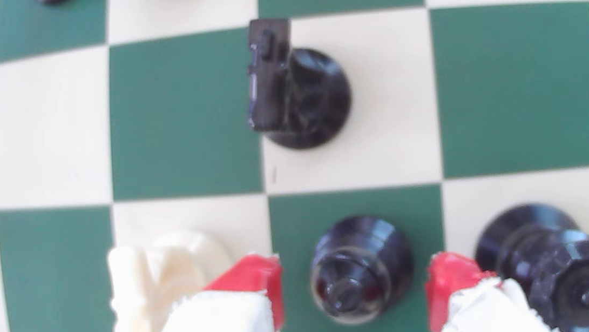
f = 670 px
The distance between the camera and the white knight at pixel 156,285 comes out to 11.6 cm.
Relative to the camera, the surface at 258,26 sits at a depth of 10.7 cm.
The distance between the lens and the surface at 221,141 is 14.6 cm.
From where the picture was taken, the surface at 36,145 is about 15.4 cm away.
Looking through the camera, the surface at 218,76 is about 14.6 cm away.
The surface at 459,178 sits 13.6 cm from the camera.
